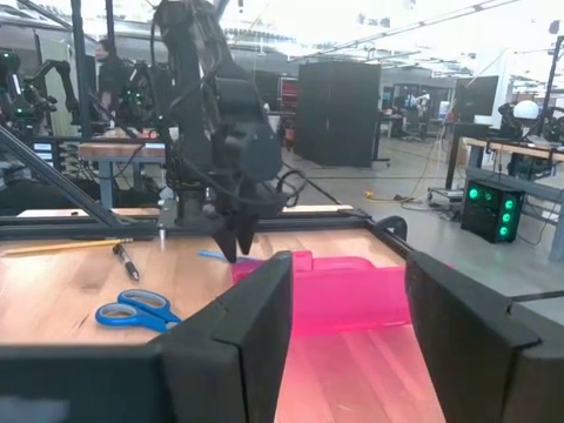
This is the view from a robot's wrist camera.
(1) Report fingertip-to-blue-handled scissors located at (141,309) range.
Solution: The blue-handled scissors located at (141,309) sit 407 millimetres from the gripper's fingertips.
